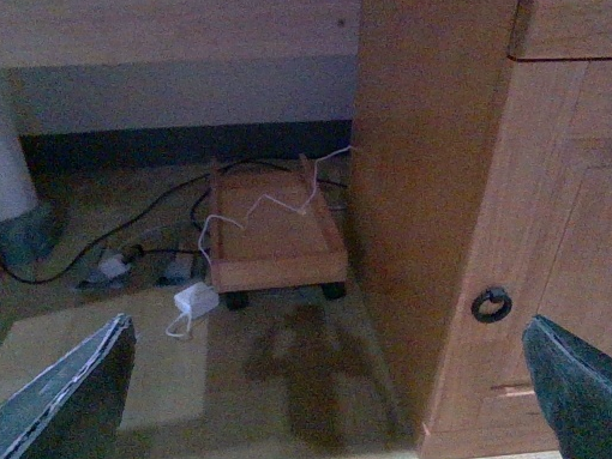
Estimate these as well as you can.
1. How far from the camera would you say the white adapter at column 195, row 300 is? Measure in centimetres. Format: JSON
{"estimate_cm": 89.0}
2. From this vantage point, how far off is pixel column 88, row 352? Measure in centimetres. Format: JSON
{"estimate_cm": 8.2}
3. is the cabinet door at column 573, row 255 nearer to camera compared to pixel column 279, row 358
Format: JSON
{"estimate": true}
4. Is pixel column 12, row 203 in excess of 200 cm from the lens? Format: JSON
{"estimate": false}
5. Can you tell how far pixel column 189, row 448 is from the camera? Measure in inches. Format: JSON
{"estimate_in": 26.3}
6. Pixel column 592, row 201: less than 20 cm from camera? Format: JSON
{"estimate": false}
